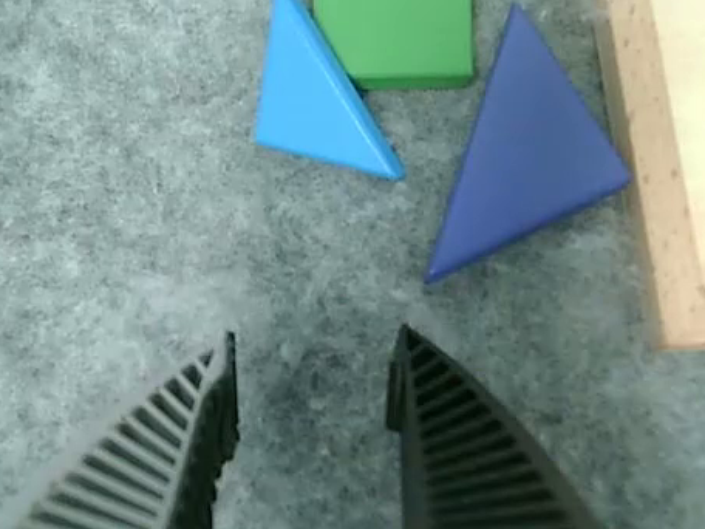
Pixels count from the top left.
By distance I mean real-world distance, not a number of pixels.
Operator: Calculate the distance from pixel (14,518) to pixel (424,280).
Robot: Around 9.1 centimetres, point to point.
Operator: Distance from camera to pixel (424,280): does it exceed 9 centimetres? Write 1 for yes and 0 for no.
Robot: 1
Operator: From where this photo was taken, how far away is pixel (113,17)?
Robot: Roughly 17.0 centimetres.
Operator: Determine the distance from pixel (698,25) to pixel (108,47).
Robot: approx 13.5 centimetres
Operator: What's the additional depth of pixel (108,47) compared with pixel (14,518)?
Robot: That's about 8.4 centimetres.
